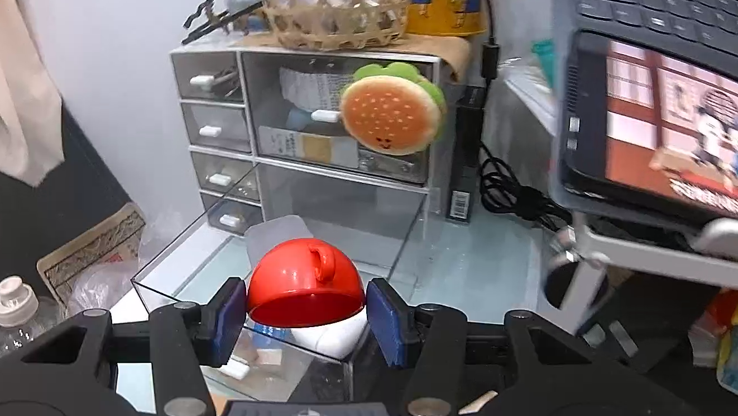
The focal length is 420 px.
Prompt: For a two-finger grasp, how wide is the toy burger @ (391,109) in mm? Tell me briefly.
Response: Maybe 57 mm.

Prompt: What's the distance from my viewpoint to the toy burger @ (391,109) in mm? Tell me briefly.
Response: About 227 mm.

